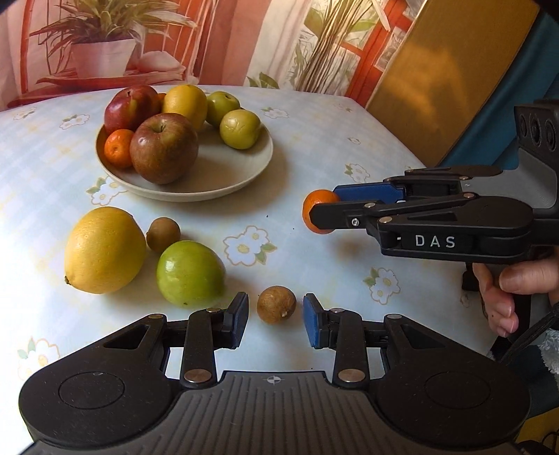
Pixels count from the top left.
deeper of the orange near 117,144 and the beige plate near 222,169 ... The beige plate.
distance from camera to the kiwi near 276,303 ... 6.1 in.
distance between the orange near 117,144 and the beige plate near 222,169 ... 4.4 in.
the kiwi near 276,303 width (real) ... 1.0 in.
